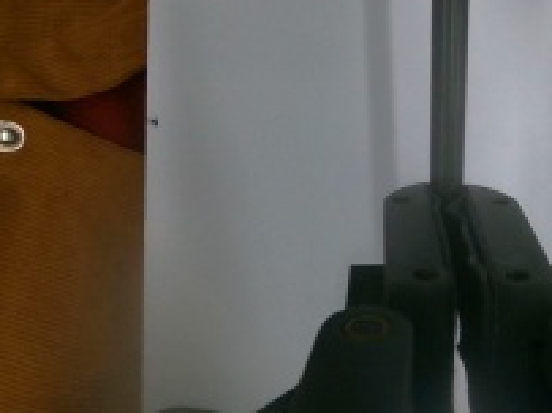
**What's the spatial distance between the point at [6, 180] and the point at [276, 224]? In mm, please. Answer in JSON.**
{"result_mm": 106}

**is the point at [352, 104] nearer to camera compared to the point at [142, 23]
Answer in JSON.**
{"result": true}

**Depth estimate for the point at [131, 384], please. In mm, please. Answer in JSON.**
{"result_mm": 223}

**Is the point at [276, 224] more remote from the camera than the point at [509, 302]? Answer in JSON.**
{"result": true}

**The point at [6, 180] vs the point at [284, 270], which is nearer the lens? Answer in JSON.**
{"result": "point at [284, 270]"}

